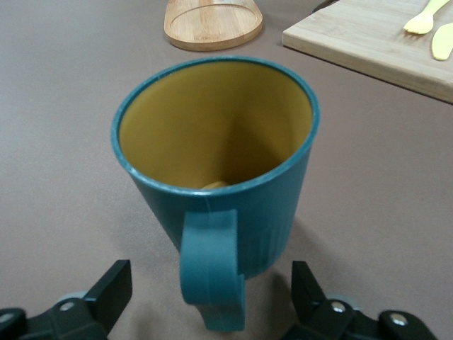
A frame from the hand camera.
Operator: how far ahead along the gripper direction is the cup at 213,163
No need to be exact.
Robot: 3 centimeters from the fingertips.
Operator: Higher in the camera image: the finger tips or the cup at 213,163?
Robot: The cup at 213,163 is higher in the camera image.
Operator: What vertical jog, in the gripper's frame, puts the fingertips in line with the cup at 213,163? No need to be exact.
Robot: Move the gripper 7 centimeters up.
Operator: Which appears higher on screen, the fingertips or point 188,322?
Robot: The fingertips are higher in the camera image.
